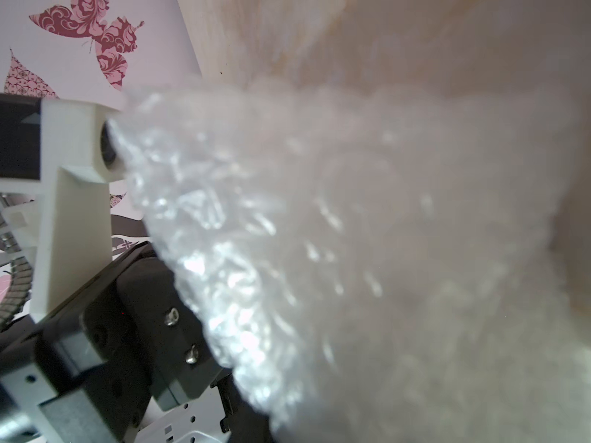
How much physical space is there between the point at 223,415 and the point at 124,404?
25.5 cm

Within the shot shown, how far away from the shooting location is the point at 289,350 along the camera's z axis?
0.07 metres

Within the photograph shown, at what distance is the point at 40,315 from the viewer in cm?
9.1

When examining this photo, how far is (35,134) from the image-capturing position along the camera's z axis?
90 mm

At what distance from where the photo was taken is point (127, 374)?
9.9 centimetres

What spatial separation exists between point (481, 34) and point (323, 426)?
115mm

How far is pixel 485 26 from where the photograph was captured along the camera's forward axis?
0.253 feet

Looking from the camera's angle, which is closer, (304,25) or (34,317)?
(34,317)

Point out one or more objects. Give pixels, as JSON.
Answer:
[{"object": "wrap", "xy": [354, 249]}]

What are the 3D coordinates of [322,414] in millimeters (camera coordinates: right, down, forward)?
(7, 49, 69)

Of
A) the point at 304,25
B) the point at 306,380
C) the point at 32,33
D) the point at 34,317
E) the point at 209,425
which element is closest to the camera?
the point at 306,380

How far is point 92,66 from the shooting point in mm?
472

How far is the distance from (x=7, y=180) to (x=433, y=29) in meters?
0.17

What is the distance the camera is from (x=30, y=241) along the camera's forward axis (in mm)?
100

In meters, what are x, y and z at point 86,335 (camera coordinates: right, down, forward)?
(-0.072, 0.037, 0.081)

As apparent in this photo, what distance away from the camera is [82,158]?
93 mm

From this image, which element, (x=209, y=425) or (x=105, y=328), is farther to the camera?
(x=209, y=425)

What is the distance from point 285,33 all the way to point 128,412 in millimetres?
223
